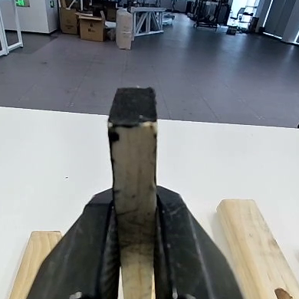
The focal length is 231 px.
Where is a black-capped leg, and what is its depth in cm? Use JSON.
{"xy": [132, 216], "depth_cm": 6.9}
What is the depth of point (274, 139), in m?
0.384
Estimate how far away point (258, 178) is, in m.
0.295
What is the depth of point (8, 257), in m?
0.182
